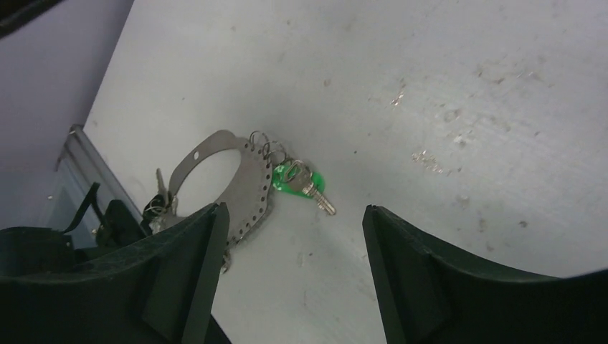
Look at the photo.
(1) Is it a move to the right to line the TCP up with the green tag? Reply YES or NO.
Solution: NO
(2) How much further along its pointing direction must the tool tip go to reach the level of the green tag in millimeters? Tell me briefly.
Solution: Something like 77 mm.
